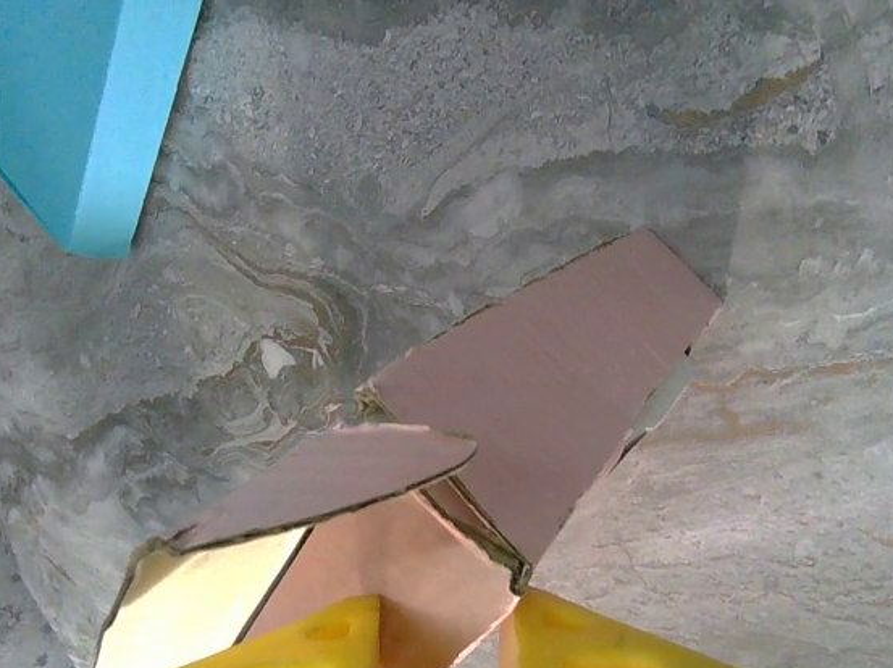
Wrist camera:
The axial distance from the jaws to the blue box located at <83, 97> is 8.1 inches.
Relative to the gripper, the blue box located at <83, 97> is on the left.
